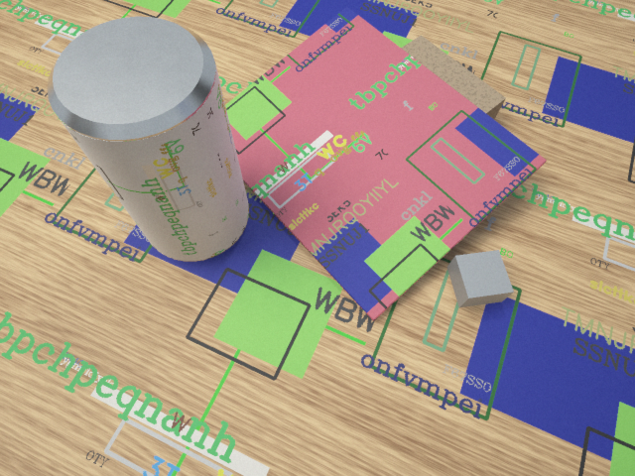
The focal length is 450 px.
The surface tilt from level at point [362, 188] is 12°.
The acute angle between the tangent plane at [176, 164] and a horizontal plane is 90°.
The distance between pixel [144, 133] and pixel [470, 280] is 184 mm.
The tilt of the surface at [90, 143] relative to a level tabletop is 90°.
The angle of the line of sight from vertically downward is 26°.
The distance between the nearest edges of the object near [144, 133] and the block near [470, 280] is 126 mm.
